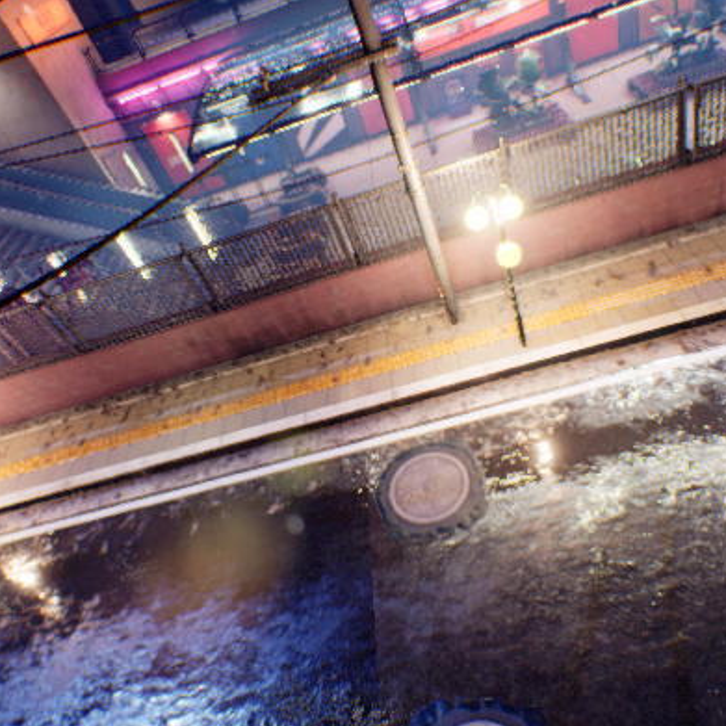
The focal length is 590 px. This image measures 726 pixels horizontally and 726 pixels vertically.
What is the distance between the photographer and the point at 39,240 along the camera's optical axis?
24.4 meters

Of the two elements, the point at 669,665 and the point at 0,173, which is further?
the point at 0,173

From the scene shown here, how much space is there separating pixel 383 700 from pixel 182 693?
2.38 meters

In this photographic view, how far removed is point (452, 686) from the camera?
589 centimetres

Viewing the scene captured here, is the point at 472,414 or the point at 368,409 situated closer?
the point at 472,414

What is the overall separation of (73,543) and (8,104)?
78.4 ft

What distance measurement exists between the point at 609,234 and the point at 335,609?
6.82m

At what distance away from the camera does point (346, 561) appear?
727 cm

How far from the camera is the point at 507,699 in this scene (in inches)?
222

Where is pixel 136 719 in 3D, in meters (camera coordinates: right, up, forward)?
(-2.51, -3.97, 6.76)

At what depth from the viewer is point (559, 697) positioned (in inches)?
217

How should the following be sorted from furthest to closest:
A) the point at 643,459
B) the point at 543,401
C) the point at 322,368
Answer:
the point at 322,368
the point at 543,401
the point at 643,459

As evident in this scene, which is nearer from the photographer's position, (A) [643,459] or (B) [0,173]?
(A) [643,459]

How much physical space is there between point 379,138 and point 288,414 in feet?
83.4

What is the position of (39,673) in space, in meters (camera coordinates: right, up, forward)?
(-4.04, -3.88, 7.63)

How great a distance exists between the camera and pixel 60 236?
2487 cm

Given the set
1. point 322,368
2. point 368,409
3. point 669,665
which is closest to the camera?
point 669,665

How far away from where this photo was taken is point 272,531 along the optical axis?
26.1ft

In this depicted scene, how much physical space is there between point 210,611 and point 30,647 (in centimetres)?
262

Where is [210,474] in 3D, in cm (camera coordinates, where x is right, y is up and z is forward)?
(-229, -168, 910)

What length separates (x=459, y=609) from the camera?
6385 mm

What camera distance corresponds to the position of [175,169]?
31896 millimetres

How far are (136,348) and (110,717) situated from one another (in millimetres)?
5600
